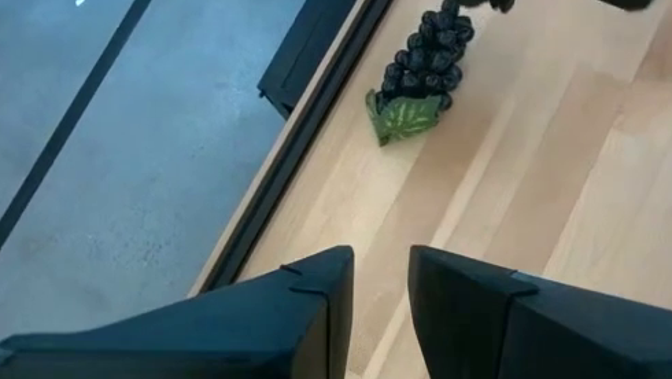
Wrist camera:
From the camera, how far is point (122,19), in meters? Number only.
1.61
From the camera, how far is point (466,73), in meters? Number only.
0.43
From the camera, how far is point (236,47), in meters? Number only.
1.46
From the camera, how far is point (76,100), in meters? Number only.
1.56
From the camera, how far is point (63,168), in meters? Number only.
1.49
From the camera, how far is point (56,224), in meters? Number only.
1.44
